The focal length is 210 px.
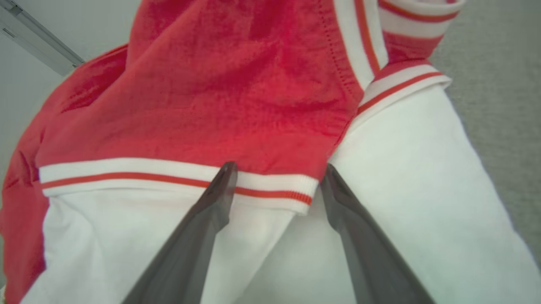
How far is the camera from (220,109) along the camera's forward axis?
0.364ft

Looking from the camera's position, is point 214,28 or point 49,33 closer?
point 214,28

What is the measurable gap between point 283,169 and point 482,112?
0.104m

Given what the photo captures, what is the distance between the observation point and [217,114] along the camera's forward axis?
0.111 meters

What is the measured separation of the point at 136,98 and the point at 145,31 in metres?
0.037

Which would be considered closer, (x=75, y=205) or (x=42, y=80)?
(x=75, y=205)

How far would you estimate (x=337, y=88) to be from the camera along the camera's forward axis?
102 millimetres

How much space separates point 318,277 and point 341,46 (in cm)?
10.3

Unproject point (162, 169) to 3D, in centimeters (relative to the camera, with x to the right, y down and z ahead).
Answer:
(-5.6, 1.0, 10.8)

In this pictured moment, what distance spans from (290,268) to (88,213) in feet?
0.356

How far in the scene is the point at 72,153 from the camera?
11.3 cm

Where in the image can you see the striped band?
(127, 171)

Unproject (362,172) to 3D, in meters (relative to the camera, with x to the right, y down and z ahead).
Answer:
(0.044, 0.010, 0.099)

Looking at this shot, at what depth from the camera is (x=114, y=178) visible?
0.355ft

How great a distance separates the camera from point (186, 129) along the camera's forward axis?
0.112 m

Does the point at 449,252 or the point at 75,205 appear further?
the point at 75,205

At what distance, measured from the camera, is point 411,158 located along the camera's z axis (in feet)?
0.313

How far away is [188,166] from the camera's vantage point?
10.9 cm
